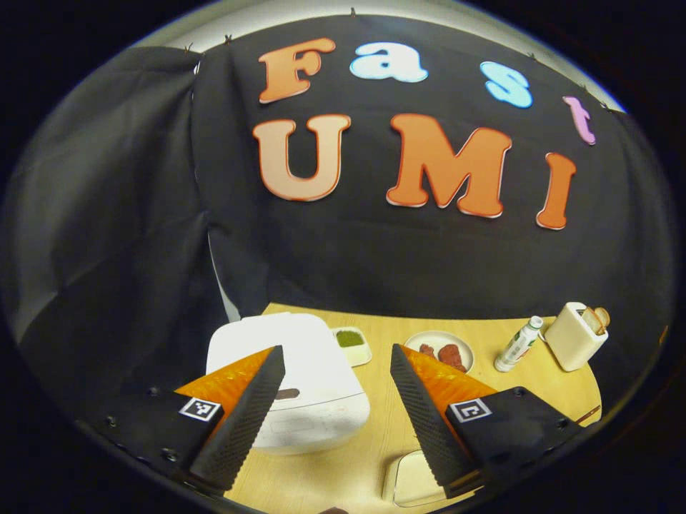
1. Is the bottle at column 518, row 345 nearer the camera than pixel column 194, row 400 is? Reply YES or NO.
NO
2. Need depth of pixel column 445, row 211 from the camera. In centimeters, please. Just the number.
58.8
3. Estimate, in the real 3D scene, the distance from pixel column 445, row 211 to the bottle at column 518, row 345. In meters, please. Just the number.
0.448
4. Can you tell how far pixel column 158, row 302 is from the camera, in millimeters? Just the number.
602
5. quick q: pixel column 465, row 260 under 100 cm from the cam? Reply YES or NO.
YES
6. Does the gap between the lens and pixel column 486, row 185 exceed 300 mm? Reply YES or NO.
YES
